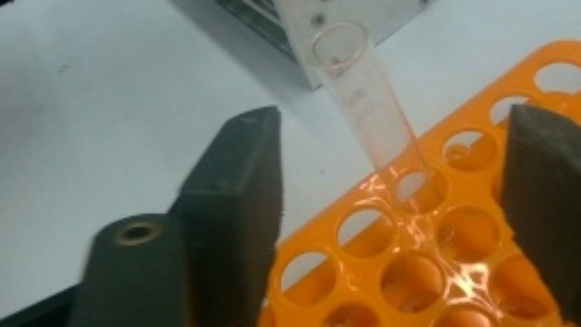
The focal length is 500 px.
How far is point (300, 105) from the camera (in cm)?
27.1
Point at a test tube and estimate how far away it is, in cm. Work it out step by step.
Location: (389, 135)
Endpoints: (354, 130), (401, 107)
Span in the image = sqrt((401 - 354)^2 + (130 - 107)^2) = 52 px
Real span ≈ 1.4 cm
Distance from the camera = focal length * real span / span in the image = 500 * 1.4 / 52 = 13.5 cm
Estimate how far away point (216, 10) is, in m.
0.349
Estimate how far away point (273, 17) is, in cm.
25.1
